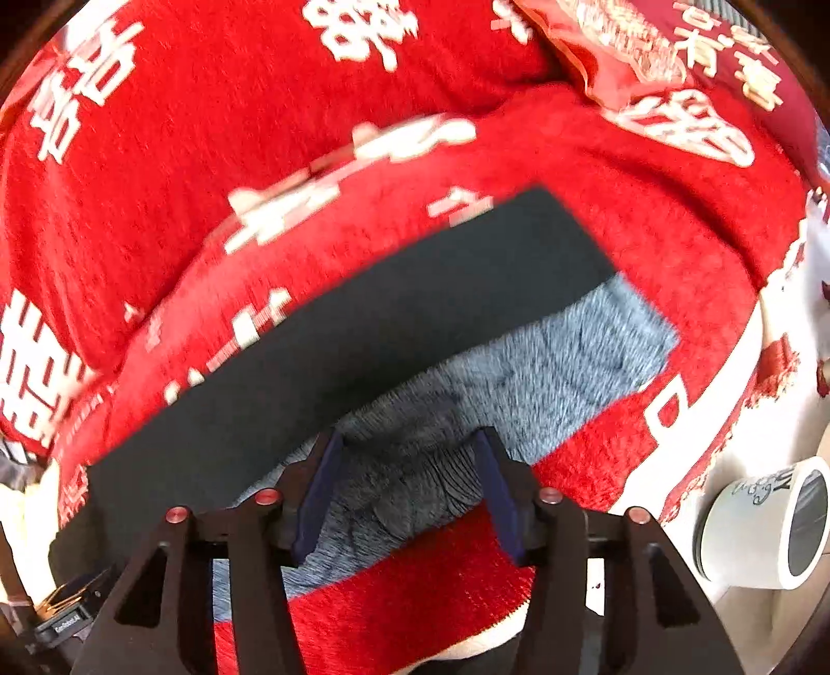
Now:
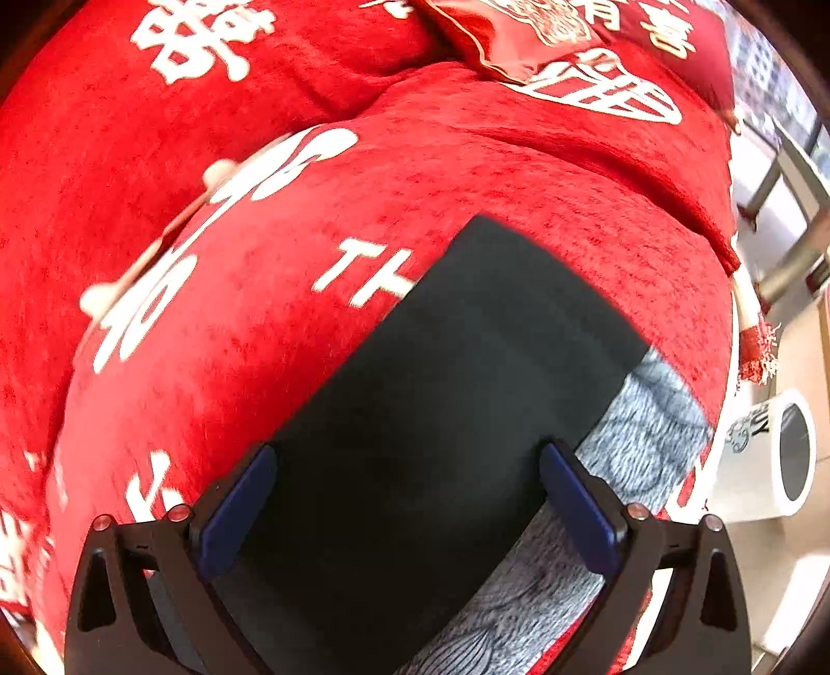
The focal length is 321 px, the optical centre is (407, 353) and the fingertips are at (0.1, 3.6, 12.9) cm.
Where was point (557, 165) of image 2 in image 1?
[617, 173]
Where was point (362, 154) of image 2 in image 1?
[478, 145]
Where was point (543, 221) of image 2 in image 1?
[587, 203]
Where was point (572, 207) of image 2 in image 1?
[614, 198]
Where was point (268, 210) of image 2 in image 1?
[401, 171]
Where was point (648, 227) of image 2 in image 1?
[675, 224]
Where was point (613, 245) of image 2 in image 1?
[638, 224]
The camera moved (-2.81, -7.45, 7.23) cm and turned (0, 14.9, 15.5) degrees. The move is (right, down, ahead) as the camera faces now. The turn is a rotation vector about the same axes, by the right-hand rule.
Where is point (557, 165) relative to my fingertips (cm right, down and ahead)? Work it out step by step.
Same point in image 1: (617, 173)
Lens distortion: too large to triangulate
Depth by eye: about 20.1 cm
Right of the camera: about 11.9 cm
Down from the camera: about -14.8 cm
Offset = (right, down, depth) - fingertips = (11.9, -14.8, 20.1) - (0.1, 3.6, 12.9) = (11.8, -18.4, 7.2) cm
If I closed now, would that point be between the fingertips? no
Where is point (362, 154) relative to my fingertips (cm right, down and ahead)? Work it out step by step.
Same point in image 1: (478, 145)
Lens distortion: too large to triangulate
Depth by eye: about 23.8 cm
Right of the camera: about -3.9 cm
Down from the camera: about -17.2 cm
Offset = (right, down, depth) - fingertips = (-3.9, -17.2, 23.8) - (0.1, 3.6, 12.9) = (-4.0, -20.8, 10.9) cm
If I closed now, would that point be between the fingertips? no
